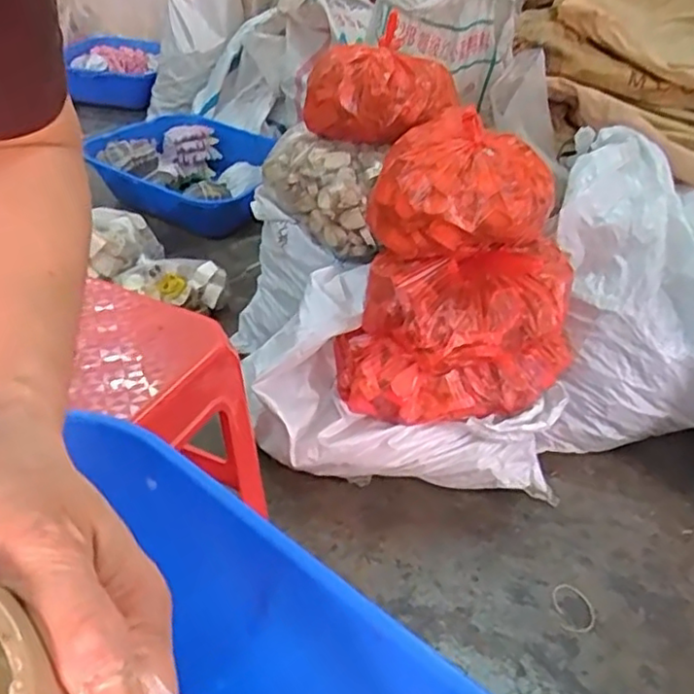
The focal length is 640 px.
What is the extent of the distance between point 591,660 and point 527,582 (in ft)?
0.474

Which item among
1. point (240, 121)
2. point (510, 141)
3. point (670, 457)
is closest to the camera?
point (510, 141)

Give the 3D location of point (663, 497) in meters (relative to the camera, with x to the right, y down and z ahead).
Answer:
(0.632, 0.300, 1.284)

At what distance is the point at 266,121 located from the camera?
2.215 m

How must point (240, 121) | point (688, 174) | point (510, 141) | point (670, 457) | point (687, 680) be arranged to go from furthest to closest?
point (240, 121) > point (688, 174) > point (670, 457) > point (510, 141) > point (687, 680)

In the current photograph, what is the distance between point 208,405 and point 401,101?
735mm

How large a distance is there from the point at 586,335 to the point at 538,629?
54.0 centimetres

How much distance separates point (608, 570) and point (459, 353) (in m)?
0.464

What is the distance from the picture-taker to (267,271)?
4.759ft

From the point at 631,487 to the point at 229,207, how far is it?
1.310 m

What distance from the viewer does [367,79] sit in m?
1.216

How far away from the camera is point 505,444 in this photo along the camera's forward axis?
1172 mm

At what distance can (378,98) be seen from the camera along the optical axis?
1.236m

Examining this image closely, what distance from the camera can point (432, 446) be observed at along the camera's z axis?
118.6cm

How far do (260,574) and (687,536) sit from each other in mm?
1116

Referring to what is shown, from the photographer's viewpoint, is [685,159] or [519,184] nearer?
[519,184]

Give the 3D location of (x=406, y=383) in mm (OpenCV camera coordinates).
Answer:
(105, 64, 1133)

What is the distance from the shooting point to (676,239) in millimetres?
1291

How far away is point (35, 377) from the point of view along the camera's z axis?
23.3 cm

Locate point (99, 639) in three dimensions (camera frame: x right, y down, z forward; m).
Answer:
(-0.063, 0.075, 0.165)

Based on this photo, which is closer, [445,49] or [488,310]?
[488,310]

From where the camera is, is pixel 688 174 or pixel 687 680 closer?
pixel 687 680

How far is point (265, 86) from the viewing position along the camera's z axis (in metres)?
2.201
